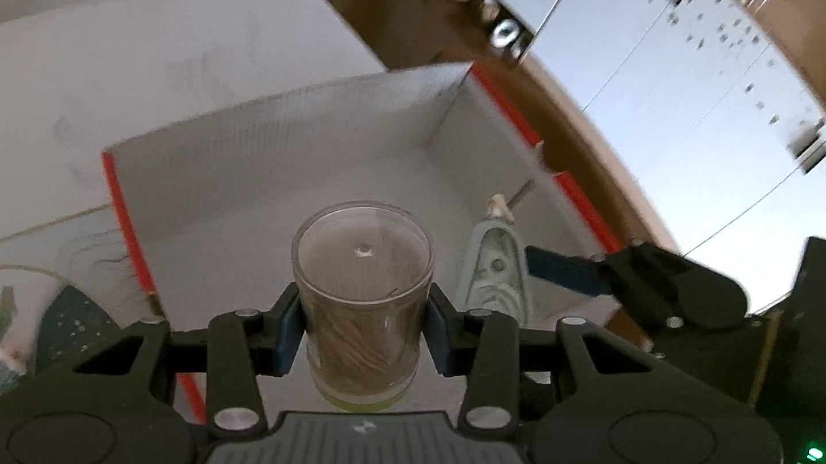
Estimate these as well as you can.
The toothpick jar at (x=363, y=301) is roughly 4 centimetres across.
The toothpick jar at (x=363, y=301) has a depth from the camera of 11 centimetres.
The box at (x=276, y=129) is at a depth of 26 centimetres.
